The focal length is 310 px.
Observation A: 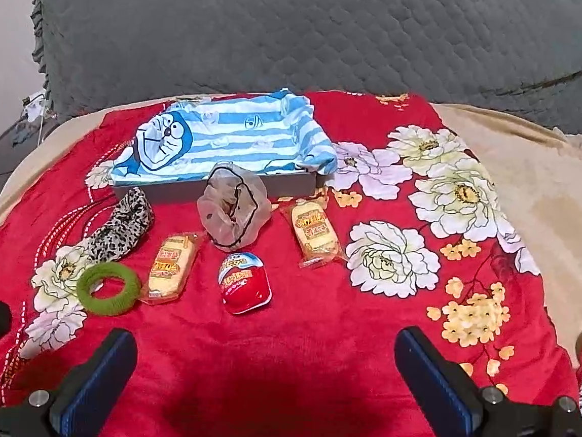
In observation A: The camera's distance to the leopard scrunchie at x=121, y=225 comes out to 0.38 m.
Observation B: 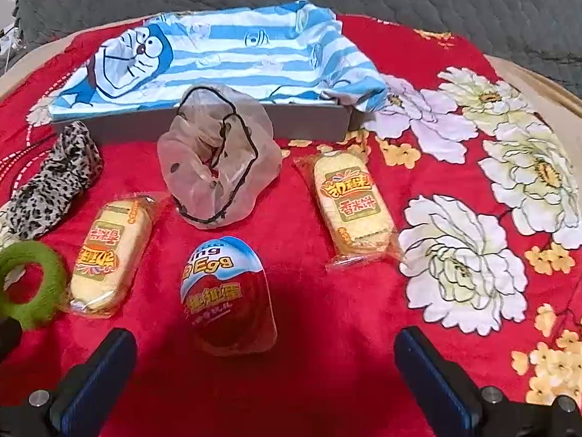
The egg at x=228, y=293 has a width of 0.05 m.
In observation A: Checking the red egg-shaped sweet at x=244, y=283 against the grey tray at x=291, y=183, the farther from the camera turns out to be the grey tray.
